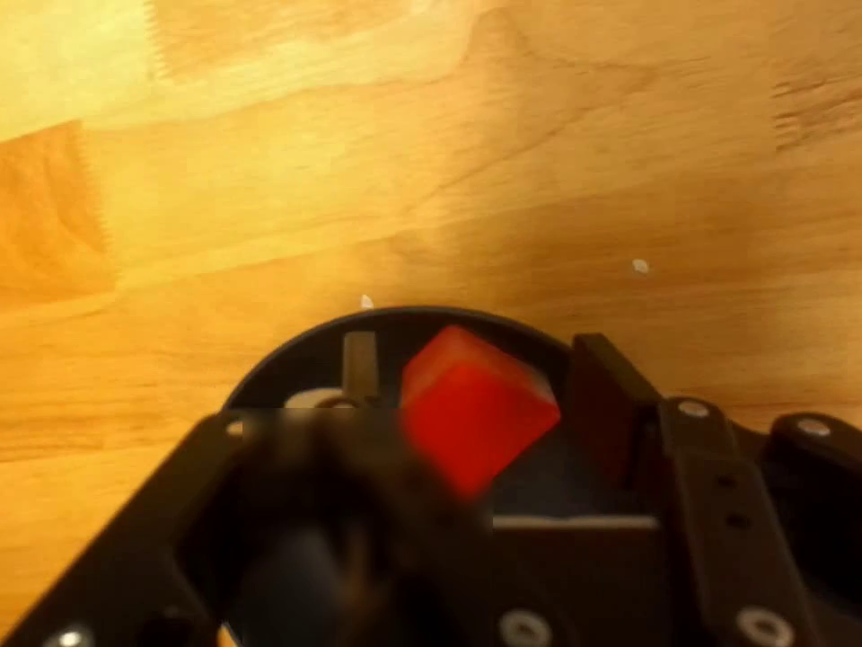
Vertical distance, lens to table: 25.7 centimeters
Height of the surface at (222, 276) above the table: 0.0 centimeters
